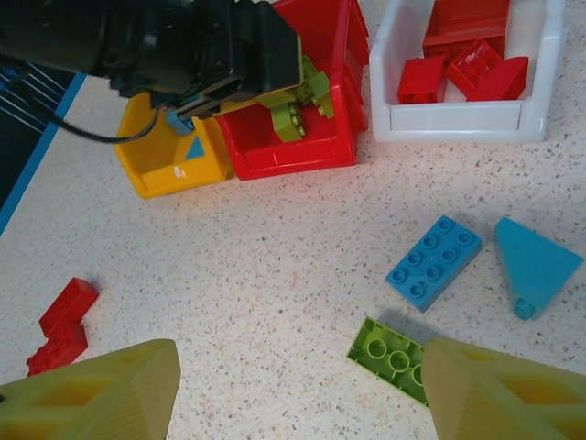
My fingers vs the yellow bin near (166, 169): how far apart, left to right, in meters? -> Something like 0.141 m to the left.
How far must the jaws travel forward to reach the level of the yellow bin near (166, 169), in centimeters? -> The yellow bin near (166, 169): 30.4 cm.
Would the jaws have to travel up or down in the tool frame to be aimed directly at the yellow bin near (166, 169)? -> It's down in the gripper's frame.
